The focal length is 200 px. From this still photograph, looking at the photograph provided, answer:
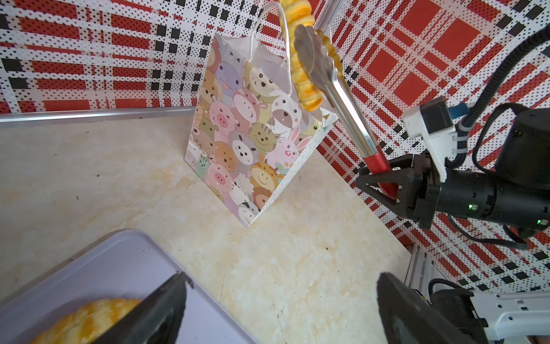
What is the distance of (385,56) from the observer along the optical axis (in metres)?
0.618

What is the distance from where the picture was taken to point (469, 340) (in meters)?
0.056

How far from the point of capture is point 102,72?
0.437 metres

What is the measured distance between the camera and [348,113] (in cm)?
26.1

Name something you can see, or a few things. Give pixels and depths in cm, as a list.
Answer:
- paper bag (239,133): 34.0 cm

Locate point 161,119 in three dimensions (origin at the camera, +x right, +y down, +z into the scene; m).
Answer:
(-0.282, -0.122, 0.510)

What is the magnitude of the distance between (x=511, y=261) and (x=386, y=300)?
798 mm

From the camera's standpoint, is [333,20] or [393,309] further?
[333,20]

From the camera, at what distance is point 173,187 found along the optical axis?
16.26 inches

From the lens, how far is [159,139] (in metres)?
0.471

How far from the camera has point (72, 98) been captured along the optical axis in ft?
1.430

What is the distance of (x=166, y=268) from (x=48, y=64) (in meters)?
0.407

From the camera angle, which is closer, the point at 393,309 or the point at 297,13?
the point at 393,309

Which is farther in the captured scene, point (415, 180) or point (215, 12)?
point (215, 12)

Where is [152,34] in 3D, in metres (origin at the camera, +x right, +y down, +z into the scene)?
(-0.263, -0.277, 0.441)

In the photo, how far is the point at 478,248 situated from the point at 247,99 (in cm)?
78.4

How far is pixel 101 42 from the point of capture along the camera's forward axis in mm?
399

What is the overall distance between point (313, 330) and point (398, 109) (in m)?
0.622
